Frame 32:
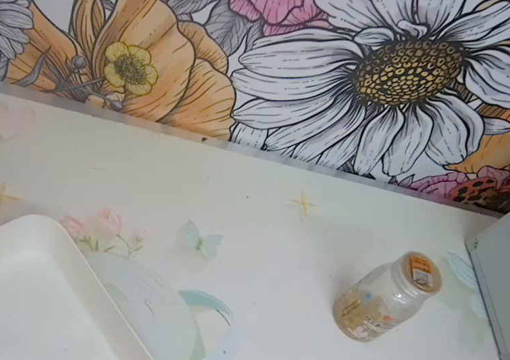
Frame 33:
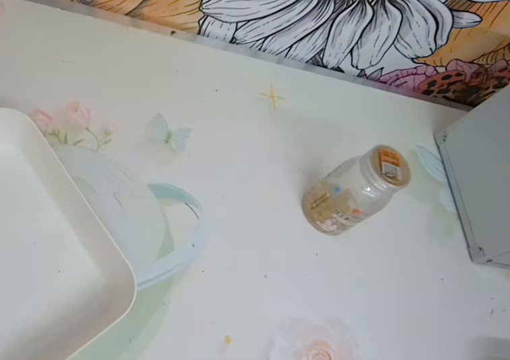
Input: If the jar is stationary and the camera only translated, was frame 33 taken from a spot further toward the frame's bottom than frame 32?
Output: yes
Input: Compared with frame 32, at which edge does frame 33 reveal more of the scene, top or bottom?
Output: bottom
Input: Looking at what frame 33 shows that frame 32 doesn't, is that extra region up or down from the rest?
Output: down
